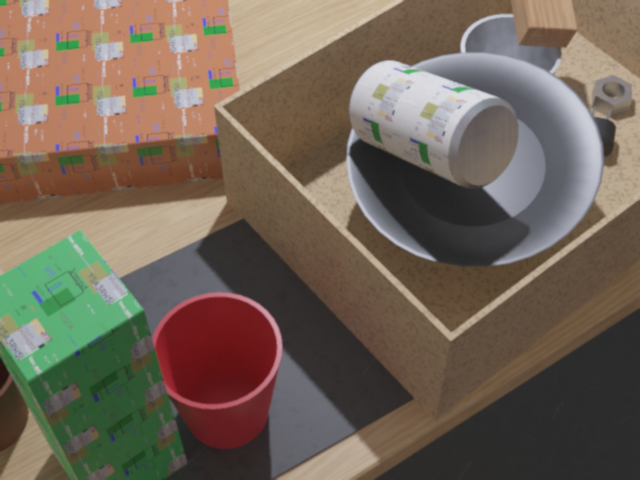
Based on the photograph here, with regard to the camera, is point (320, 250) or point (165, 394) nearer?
point (165, 394)

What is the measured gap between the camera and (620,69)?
958mm

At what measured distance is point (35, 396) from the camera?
554 millimetres

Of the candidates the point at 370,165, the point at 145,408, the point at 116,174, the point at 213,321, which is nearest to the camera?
the point at 145,408

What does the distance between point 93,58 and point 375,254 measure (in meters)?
0.298

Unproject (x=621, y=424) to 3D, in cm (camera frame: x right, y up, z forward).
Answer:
(51.4, -31.4, 176.6)

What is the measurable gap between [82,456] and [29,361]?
0.110 metres

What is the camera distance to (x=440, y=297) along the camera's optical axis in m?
0.818

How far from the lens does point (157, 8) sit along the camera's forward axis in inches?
36.53

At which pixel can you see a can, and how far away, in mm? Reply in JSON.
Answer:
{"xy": [434, 123], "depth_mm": 717}

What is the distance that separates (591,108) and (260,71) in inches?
11.94

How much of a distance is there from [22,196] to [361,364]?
32.3 cm

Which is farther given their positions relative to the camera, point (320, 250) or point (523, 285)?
point (320, 250)

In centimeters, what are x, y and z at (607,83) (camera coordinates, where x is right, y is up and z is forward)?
(25.7, 14.0, 92.7)

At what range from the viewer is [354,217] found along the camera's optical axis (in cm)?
86.3

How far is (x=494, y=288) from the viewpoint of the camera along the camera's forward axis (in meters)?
0.822

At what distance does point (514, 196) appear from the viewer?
0.795 metres

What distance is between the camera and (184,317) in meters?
0.714

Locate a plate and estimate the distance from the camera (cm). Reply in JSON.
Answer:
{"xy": [503, 208], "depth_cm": 79.1}
